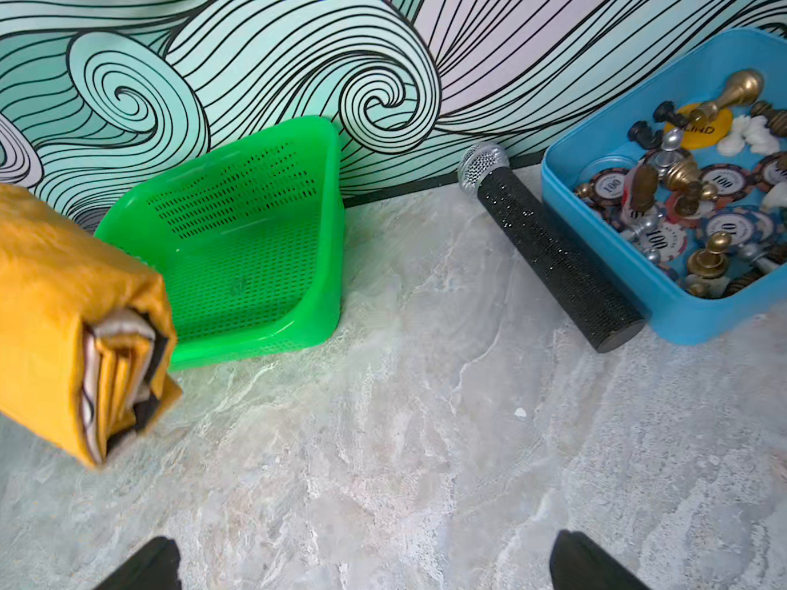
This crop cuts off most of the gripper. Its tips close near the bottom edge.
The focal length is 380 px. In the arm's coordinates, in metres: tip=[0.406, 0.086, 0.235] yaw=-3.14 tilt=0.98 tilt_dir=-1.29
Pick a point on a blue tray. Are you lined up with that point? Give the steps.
Blue tray: at (691, 324)
Spot straight below the gripper: (474, 550)
Gap right in the picture: about 0.163 m
Gap up in the picture: about 0.130 m
Picture right, in the arm's axes = (cos(yaw), sin(yaw)) = (cos(-3.14), sin(-3.14)) = (-1.000, -0.002)
Picture up, in the arm's axes = (-sin(yaw), cos(yaw)) = (0.002, -1.000)
Move = gap right * picture right + gap up * picture up = 0.163 * (-1.000, -0.002) + 0.130 * (0.002, -1.000) = (-0.163, -0.130) m
Goal = tip + move = (0.406, 0.086) + (-0.163, -0.130) = (0.243, -0.044) m
Distance to move = sqrt((-0.163)^2 + (-0.130)^2) = 0.208 m
Lined up (within 0.02 m)? 0.208 >= 0.02, so no
